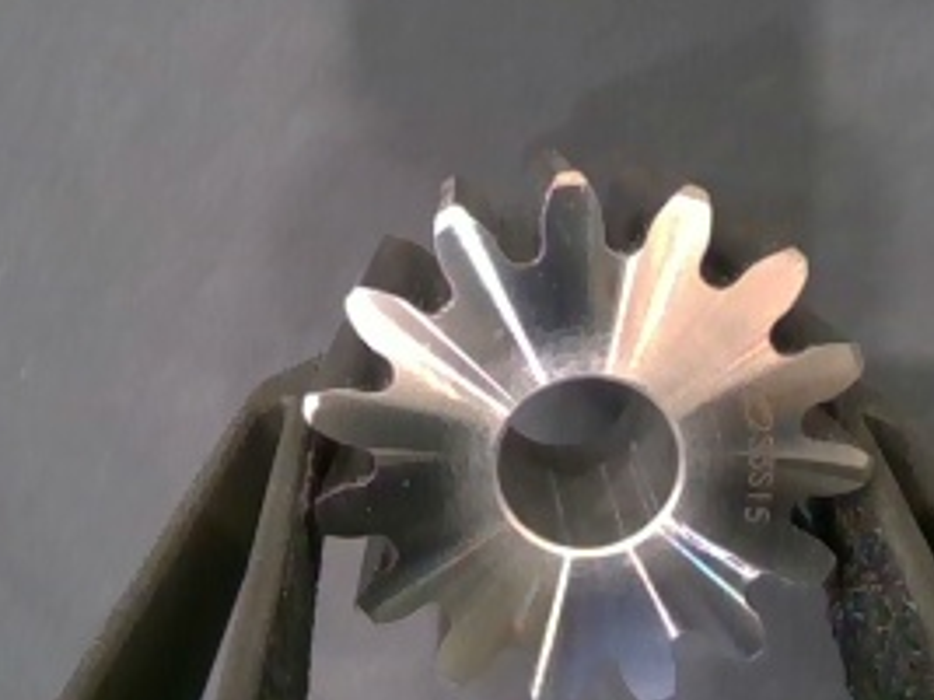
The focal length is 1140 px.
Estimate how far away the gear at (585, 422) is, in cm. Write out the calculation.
True size ≈ 4.5 cm
Opposite edges: (561, 173), (609, 661)
Size in pixels = √((609 - 561)² + (661 - 173)²) = 490 px
Depth = focal length × true size / size in pixels = 1140 × 4.5 / 490 = 10.5 cm
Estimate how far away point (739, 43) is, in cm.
15.0
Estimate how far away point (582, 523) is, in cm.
10.6
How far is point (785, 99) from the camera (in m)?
0.15
